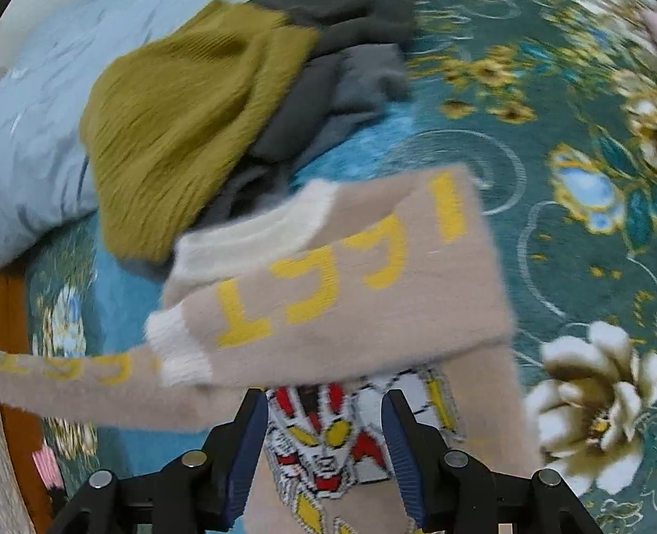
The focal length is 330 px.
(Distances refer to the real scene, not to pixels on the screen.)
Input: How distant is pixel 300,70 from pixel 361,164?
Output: I get 118 millimetres.
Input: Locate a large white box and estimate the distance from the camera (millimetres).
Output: I'd need a view that shows the large white box, and this one doesn't.
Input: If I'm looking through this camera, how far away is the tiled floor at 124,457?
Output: I can't answer that: there isn't a tiled floor in the photo.
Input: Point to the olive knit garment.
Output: 189,114
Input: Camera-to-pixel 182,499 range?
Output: It's 54 millimetres away.
